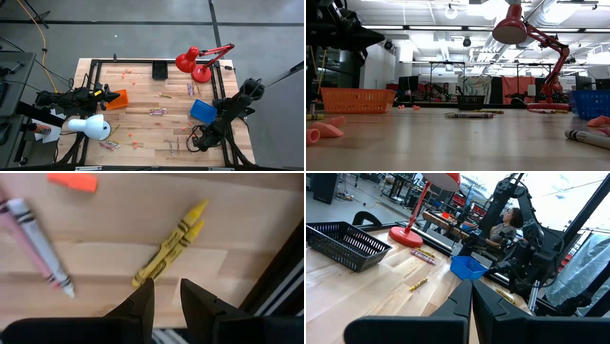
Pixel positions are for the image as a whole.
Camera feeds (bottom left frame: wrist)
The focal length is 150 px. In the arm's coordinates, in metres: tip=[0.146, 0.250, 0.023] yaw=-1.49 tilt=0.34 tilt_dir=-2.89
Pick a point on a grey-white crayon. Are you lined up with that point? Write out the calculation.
Grey-white crayon: at (41, 239)
Going straight down, the gripper lands at: (165, 258)
Offset right in the image ≈ -0.089 m
Offset up in the image ≈ 0.025 m
Image right, in the arm's axes = (cos(yaw), sin(yaw)) = (cos(-1.49), sin(-1.49)) = (0.081, -0.997)
Image up, in the arm's axes = (-sin(yaw), cos(yaw)) = (0.997, 0.081)
Move = offset right · image right + offset up · image up = -0.089 · (0.081, -0.997) + 0.025 · (0.997, 0.081) = (0.018, 0.091) m
Goal = tip + move = (0.146, 0.250) + (0.018, 0.091) = (0.164, 0.341) m
Distance to move = √(0.018² + 0.091²) = 0.093 m
Lined up (within 0.02 m)? 0.093 ≥ 0.02, so no
